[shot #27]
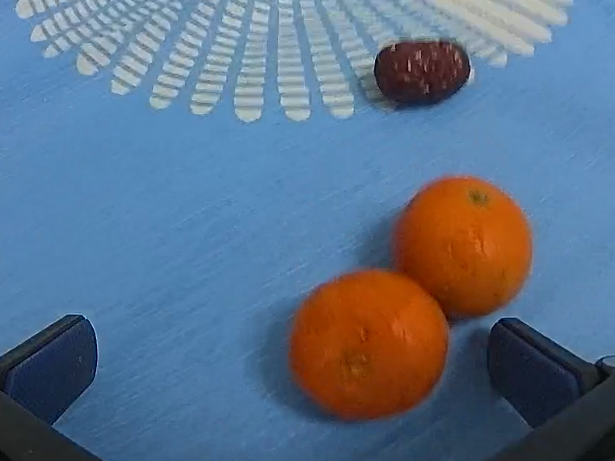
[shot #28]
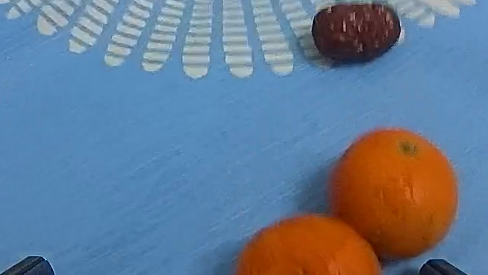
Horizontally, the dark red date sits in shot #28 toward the right.
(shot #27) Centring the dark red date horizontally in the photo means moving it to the left.
